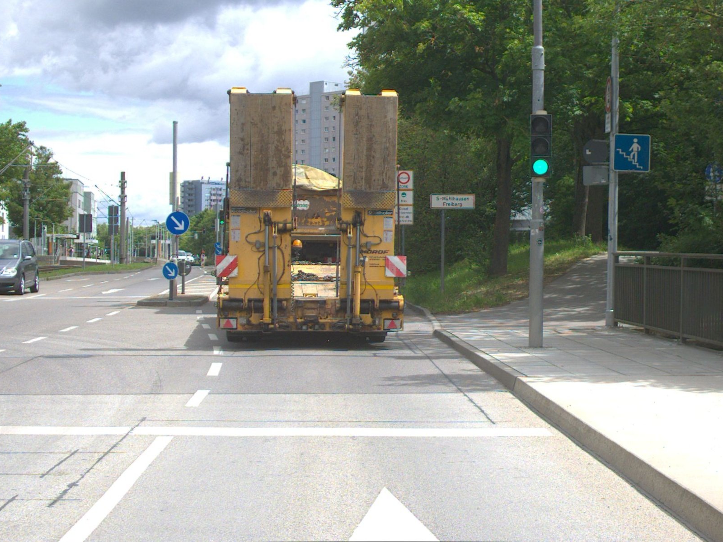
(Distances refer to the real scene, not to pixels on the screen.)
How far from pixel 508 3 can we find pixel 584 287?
6384 millimetres

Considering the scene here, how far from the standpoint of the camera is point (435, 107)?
34.3 m

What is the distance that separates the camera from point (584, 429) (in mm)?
12150

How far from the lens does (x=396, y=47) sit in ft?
113

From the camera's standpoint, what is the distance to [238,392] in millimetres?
15685

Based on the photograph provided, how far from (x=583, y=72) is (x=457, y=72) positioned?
3808 mm

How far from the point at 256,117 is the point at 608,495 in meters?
11.5

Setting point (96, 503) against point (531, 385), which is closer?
point (96, 503)

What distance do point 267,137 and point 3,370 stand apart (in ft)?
15.3

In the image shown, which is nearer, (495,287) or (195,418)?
(195,418)

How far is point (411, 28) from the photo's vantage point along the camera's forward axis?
110ft

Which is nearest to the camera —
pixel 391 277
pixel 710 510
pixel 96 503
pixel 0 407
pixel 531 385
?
pixel 710 510

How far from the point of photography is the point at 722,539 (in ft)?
25.7

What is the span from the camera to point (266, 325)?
20426 mm

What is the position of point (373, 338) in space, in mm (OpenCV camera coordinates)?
(166, 960, 21961)

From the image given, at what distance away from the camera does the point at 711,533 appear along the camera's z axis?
8080 millimetres

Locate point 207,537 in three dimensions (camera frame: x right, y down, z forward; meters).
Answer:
(-0.82, 1.41, 8.25)

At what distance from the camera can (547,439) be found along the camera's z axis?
12.2 meters

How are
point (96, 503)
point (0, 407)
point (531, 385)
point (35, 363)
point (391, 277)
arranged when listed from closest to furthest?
point (96, 503) → point (0, 407) → point (531, 385) → point (35, 363) → point (391, 277)

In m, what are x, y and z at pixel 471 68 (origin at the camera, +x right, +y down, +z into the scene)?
(2.43, -4.46, 34.32)

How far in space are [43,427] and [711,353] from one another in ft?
31.5

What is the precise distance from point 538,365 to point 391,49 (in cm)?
1781

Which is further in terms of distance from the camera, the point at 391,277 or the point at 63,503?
the point at 391,277
